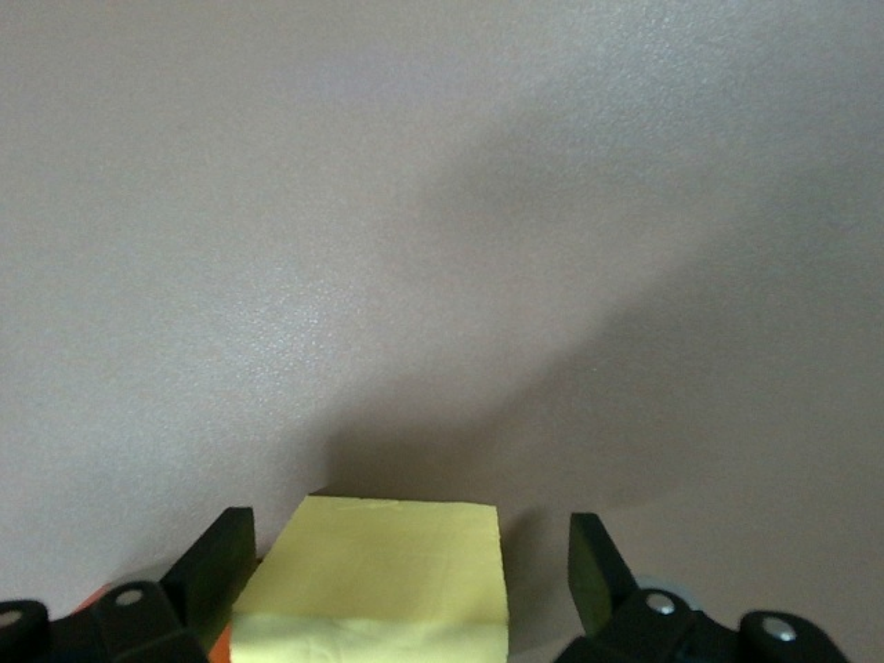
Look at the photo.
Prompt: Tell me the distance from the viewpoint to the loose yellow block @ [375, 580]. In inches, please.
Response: approximately 5.2 in

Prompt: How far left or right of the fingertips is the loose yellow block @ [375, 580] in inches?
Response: 0.3 in left

